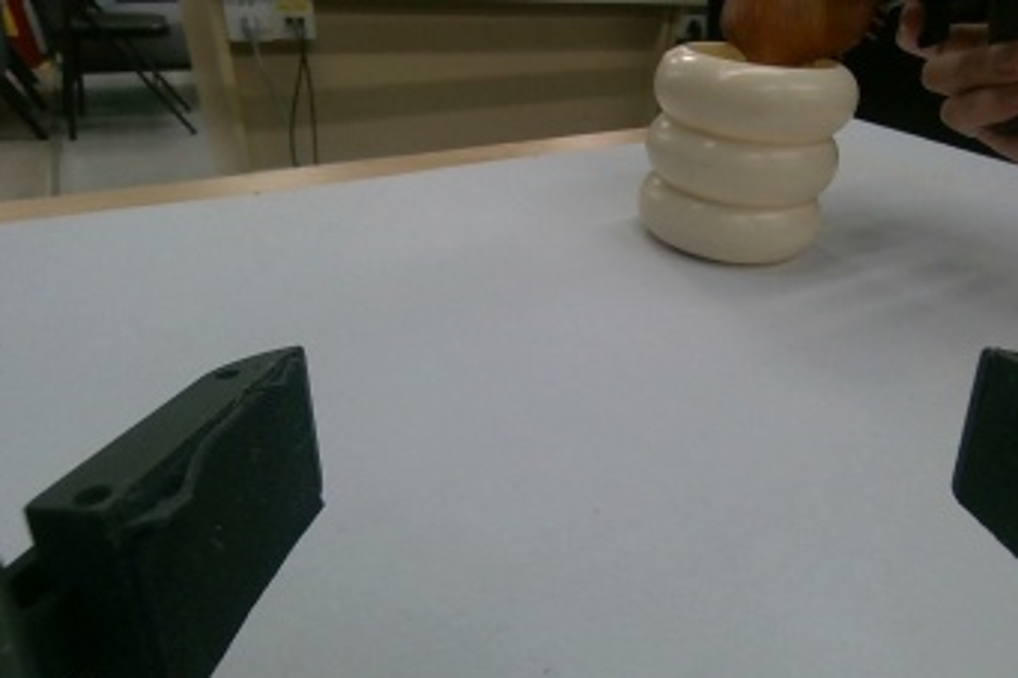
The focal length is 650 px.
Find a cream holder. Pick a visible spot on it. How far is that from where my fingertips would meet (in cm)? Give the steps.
Where the fingertips would meet: pixel (625, 370), depth ≈ 11.2 cm
Cream holder: pixel (741, 144), depth ≈ 31.9 cm
Ahead = object depth − fingertip depth = 31.9 − 11.2 = 20.7 cm
Right of the fingertips ≈ 7.6 cm
Down from the fingertips ≈ -10.8 cm
Distance = √(ahead² + right² + down²) = √(20.7² + 7.6² + (-10.8)²) = 24.6 cm
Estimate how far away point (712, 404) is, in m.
0.249
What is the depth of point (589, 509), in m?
0.200
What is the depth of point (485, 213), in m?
0.397
